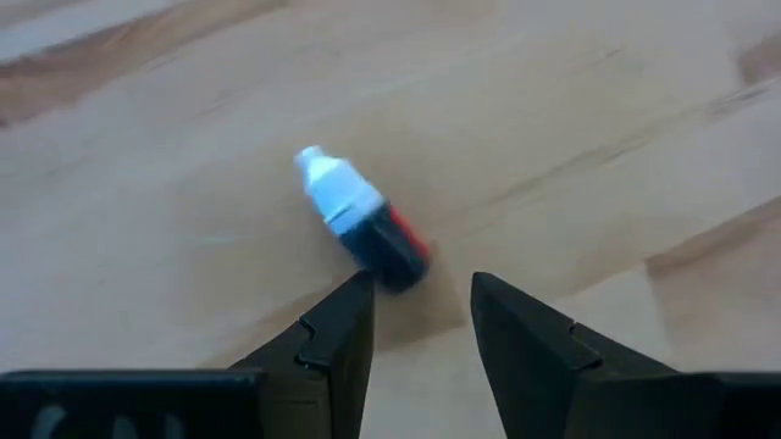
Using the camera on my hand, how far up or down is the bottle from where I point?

Just 14 mm up.

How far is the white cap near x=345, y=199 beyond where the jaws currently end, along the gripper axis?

It's 14 mm.

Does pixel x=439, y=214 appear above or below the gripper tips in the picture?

In the picture, pixel x=439, y=214 is above the gripper tips.

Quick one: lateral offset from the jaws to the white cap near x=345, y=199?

Looks like 24 mm left.

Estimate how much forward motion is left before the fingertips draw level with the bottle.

Estimated 11 mm.

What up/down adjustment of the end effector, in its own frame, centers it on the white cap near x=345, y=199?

Shift 22 mm up.

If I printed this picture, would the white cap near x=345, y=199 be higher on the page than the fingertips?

Yes.

